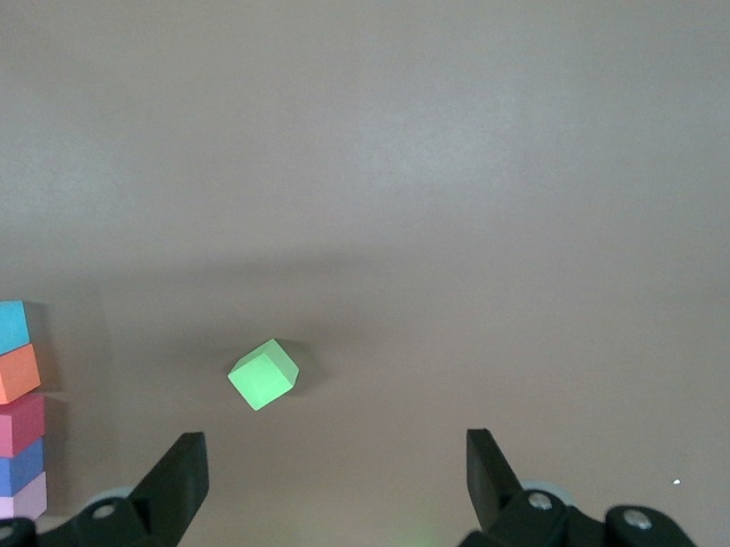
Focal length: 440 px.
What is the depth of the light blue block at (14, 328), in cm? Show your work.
True size ≈ 6.4 cm
Edge pixels: (14, 301), (14, 349)
Size in pixels = 349 - 301 = 48 px
Depth = focal length * true size / size in pixels = 440 * 6.4 / 48 = 58.7 cm
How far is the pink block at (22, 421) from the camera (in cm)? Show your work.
True size ≈ 7.1 cm
Edge pixels: (22, 396), (22, 449)
Size in pixels = 449 - 396 = 53 px
Depth = focal length * true size / size in pixels = 440 * 7.1 / 53 = 58.9 cm
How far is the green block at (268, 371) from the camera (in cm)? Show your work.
True size ≈ 7.7 cm
Edge pixels: (239, 391), (289, 358)
Size in pixels = sqrt((289 - 239)^2 + (391 - 358)^2) = 60 px
Depth = focal length * true size / size in pixels = 440 * 7.7 / 60 = 56.5 cm
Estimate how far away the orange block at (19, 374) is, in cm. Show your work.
True size ≈ 6.4 cm
Edge pixels: (19, 348), (19, 396)
Size in pixels = 396 - 348 = 48 px
Depth = focal length * true size / size in pixels = 440 * 6.4 / 48 = 58.7 cm
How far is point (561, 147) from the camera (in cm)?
56.3
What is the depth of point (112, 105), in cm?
55.4
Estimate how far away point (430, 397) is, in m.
0.623
